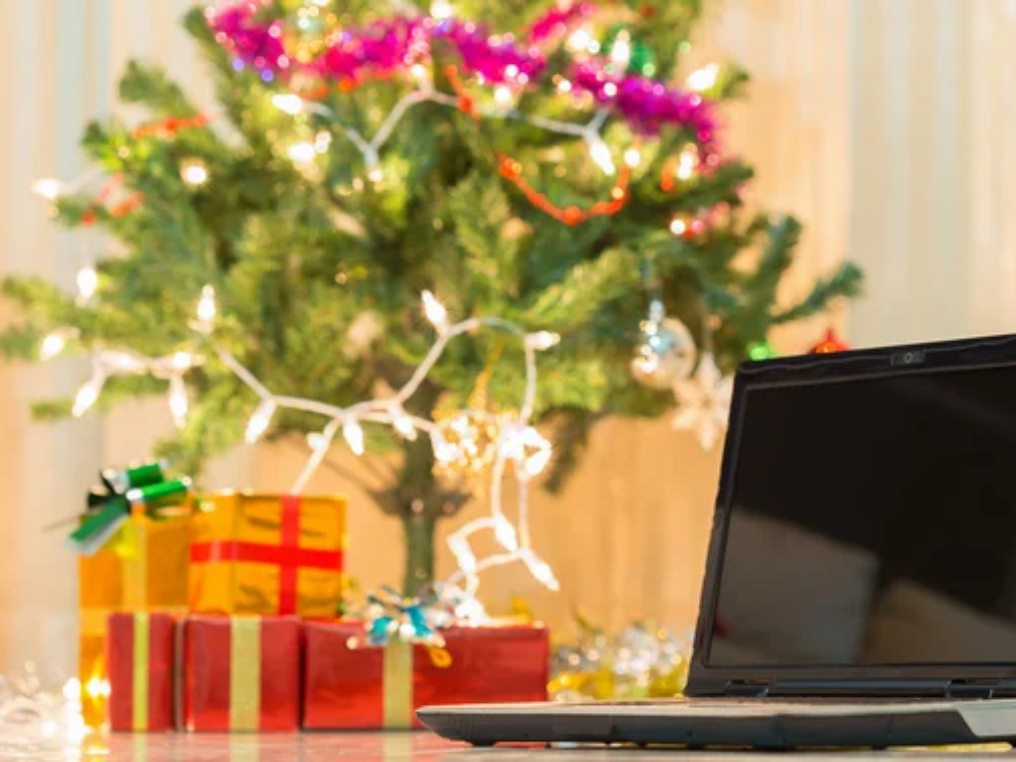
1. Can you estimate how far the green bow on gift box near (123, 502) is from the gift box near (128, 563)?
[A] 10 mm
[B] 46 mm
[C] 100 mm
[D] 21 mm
B
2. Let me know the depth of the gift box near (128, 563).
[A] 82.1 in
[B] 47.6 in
A
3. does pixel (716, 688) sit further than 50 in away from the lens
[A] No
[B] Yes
B
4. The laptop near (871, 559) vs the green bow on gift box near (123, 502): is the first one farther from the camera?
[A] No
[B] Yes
A
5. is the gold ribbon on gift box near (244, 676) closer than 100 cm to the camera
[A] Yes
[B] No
B
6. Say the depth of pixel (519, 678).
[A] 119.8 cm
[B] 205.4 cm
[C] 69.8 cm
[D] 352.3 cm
B
